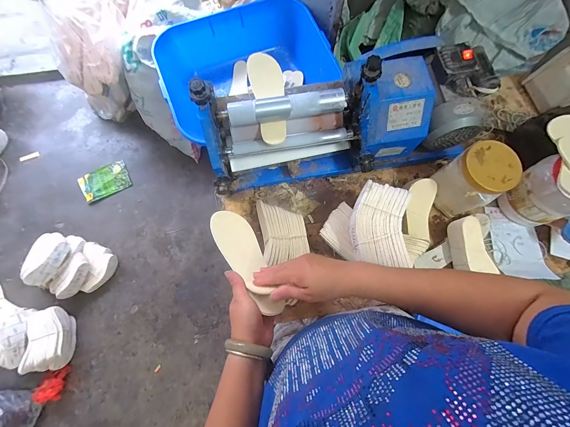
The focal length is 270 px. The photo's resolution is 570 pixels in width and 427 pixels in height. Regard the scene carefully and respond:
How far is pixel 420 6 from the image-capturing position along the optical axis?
1278mm

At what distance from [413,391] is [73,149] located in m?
1.955

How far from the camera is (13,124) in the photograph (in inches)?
63.25

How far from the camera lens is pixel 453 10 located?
1164 mm

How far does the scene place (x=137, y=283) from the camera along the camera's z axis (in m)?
1.376

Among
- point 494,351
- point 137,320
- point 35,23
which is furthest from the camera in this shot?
point 35,23

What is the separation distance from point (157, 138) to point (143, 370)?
46.99 inches

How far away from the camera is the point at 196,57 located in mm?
1083

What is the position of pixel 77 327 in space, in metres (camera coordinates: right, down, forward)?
(-0.993, 0.545, 1.307)

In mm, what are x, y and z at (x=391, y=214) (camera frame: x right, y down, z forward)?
(222, 1, 569)

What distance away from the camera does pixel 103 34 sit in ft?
3.802

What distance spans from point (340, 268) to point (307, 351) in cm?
11.5

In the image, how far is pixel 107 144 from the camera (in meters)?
1.575

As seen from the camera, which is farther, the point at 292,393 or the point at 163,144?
the point at 163,144

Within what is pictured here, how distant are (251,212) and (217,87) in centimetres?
65.8

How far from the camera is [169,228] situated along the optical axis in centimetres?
143.4

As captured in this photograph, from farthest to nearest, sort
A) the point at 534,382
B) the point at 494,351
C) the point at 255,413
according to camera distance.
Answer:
the point at 255,413
the point at 494,351
the point at 534,382

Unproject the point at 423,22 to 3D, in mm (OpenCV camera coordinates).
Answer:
(665, -917, 1308)

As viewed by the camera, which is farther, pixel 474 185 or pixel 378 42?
pixel 378 42

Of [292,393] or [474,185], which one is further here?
[474,185]

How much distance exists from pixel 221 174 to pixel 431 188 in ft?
1.649

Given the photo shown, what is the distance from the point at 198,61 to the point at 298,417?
1214mm

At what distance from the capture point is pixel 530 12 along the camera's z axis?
106.3cm
